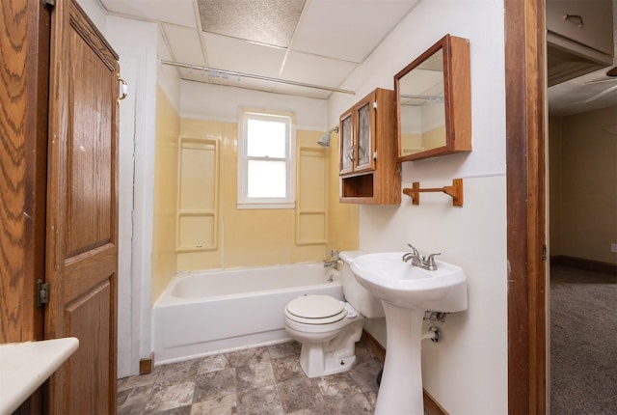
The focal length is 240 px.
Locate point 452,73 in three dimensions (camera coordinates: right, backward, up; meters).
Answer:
(0.67, -1.09, 0.62)

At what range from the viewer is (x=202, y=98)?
249 centimetres

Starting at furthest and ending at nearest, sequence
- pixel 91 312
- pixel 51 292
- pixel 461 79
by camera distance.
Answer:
1. pixel 461 79
2. pixel 91 312
3. pixel 51 292

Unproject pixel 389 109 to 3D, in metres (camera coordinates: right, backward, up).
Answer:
(0.53, -1.54, 0.64)

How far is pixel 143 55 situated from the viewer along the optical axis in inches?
64.6

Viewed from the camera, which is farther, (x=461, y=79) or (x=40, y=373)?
(x=461, y=79)

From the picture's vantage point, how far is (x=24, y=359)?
523 millimetres

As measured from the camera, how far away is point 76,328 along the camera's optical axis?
743mm

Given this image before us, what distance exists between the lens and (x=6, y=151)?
0.58 m

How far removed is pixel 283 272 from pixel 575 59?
2.71 meters

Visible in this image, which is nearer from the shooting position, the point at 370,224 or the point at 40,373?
the point at 40,373

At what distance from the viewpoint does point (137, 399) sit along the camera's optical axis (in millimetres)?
1417

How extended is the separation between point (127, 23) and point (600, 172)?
226 inches

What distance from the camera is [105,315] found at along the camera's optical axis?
3.14 feet

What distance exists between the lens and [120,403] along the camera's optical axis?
1.38m

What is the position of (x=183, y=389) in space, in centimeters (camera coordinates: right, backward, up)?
(-79, -149, -115)

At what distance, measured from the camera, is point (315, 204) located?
114 inches

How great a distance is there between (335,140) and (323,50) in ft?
2.92

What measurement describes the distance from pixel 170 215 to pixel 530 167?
2459 millimetres

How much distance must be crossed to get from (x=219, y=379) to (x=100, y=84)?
1765 millimetres

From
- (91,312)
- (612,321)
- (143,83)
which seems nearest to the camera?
(91,312)

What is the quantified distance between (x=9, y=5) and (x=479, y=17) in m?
1.61

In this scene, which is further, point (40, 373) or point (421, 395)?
point (421, 395)
